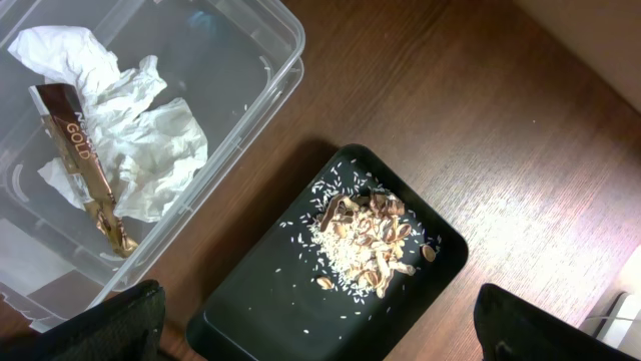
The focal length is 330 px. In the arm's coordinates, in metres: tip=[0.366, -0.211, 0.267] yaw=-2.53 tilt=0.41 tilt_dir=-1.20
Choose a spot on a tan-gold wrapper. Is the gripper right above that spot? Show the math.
Tan-gold wrapper: at (54, 96)
Going straight down, the gripper lands at: (294, 206)
Gap right in the picture ≈ -0.207 m
Gap up in the picture ≈ 0.099 m
Picture right, in the arm's axes = (cos(yaw), sin(yaw)) = (cos(-2.53), sin(-2.53)) = (-0.819, -0.574)
Picture up, in the arm's axes = (-sin(yaw), cos(yaw)) = (0.574, -0.819)
Move = gap right × picture right + gap up × picture up = -0.207 × (-0.819, -0.574) + 0.099 × (0.574, -0.819) = (0.226, 0.038) m
Goal = tip + move = (0.366, -0.211) + (0.226, 0.038) = (0.592, -0.173) m
Length of the move = √(0.226² + 0.038²) = 0.229 m
Lined up (within 0.02 m)? 0.229 ≥ 0.02, so no
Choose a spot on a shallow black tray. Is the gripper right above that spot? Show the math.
Shallow black tray: at (256, 315)
Going straight down, the gripper lands at: (294, 206)
Gap right in the picture ≈ -0.041 m
Gap up in the picture ≈ -0.129 m
Picture right, in the arm's axes = (cos(yaw), sin(yaw)) = (cos(-2.53), sin(-2.53)) = (-0.819, -0.574)
Picture up, in the arm's axes = (-sin(yaw), cos(yaw)) = (0.574, -0.819)
Move = gap right × picture right + gap up × picture up = -0.041 × (-0.819, -0.574) + (-0.129) × (0.574, -0.819) = (-0.040, 0.129) m
Goal = tip + move = (0.366, -0.211) + (-0.040, 0.129) = (0.326, -0.082) m
Length of the move = √((-0.040)² + 0.129²) = 0.135 m
Lined up (within 0.02 m)? 0.135 ≥ 0.02, so no
